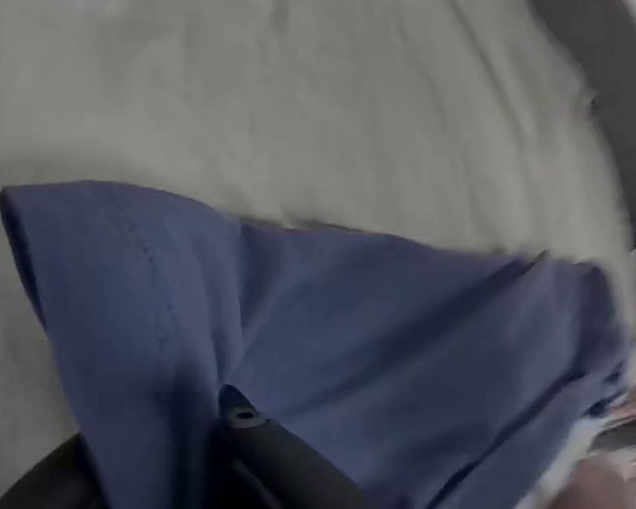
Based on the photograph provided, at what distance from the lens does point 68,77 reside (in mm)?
106

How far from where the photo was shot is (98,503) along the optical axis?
65mm

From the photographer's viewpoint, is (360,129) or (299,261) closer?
(299,261)

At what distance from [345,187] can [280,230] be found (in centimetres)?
4.9

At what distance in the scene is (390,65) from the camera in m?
0.26

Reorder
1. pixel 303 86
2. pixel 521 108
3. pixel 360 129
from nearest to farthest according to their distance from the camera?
pixel 303 86
pixel 360 129
pixel 521 108

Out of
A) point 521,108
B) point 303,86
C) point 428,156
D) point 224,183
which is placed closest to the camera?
point 224,183

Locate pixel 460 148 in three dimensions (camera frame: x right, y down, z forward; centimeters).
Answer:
(10.3, -7.0, 31.4)

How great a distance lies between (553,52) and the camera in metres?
1.09

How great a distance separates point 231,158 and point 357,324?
0.07 metres

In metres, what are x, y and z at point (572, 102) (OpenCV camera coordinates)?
(0.634, -0.325, 0.992)

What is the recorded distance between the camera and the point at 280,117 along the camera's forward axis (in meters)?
0.17

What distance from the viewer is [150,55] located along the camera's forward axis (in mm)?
129

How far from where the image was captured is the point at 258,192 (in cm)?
15.5

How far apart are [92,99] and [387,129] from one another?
16.1 cm

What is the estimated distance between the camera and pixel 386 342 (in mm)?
179

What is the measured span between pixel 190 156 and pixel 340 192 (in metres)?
0.07

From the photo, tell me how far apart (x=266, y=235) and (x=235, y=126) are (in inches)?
1.55

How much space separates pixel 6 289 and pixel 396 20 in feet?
0.98

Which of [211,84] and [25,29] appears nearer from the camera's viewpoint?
[25,29]

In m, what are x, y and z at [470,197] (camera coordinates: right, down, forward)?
(0.103, -0.034, 0.303)

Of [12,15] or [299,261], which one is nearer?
[12,15]

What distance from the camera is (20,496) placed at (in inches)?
2.25
